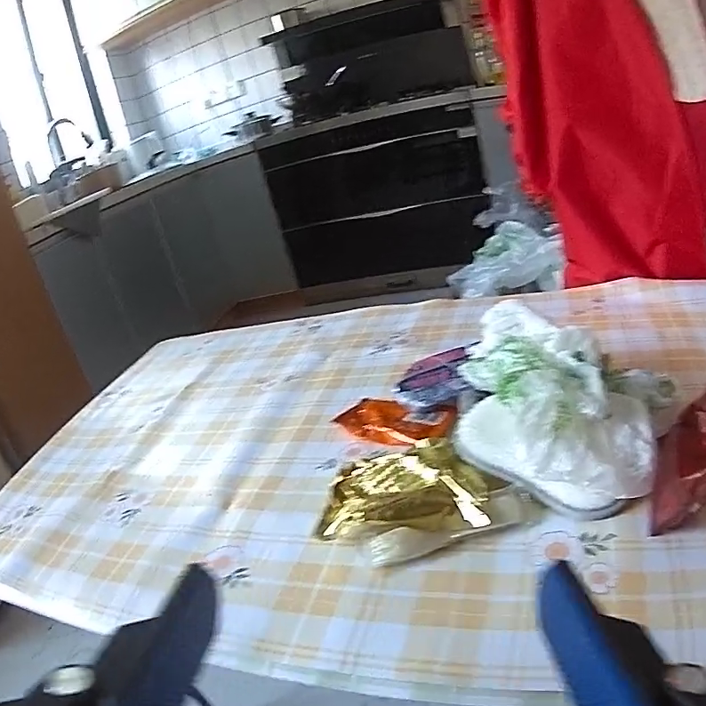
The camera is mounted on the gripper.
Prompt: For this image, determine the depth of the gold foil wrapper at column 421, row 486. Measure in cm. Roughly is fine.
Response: About 41 centimetres from the camera.

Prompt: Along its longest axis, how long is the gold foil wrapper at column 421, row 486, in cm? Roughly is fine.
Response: Probably 13 centimetres.

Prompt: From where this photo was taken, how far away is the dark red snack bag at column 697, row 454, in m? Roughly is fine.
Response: Maybe 0.33 metres.

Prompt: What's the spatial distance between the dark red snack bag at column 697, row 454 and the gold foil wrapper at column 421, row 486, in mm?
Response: Somewhere around 204 millimetres.

